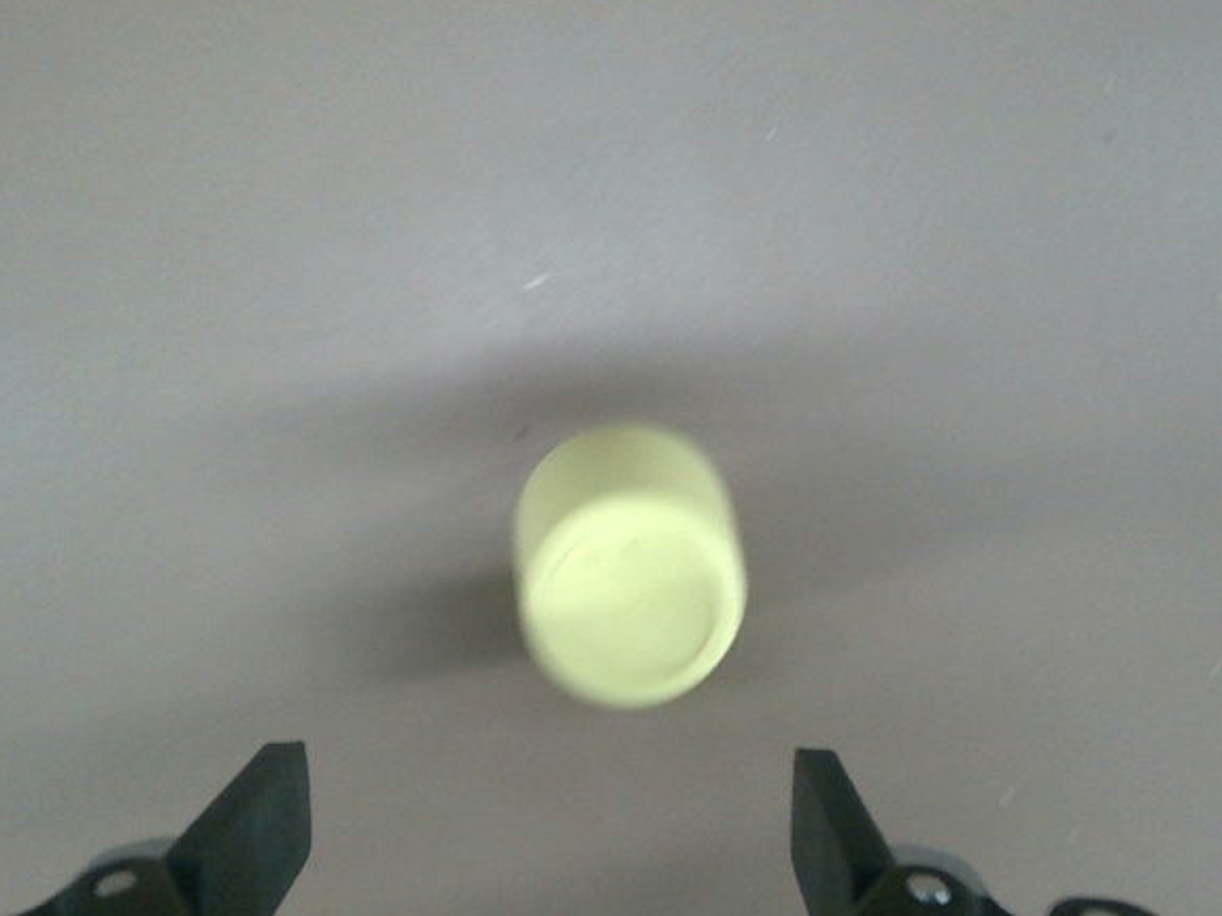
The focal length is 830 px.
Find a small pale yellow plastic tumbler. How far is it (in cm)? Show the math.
Location: (630, 564)
Edge pixels: (518, 579), (740, 554)
Apparent size = sqrt((740 - 518)^2 + (579 - 554)^2) = 223 px
True size: about 5.8 cm
Distance from the camera = focal length * true size / apparent size = 830 * 5.8 / 223 = 21.6 cm
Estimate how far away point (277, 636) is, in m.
0.297
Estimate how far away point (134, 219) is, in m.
0.273
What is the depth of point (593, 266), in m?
0.280
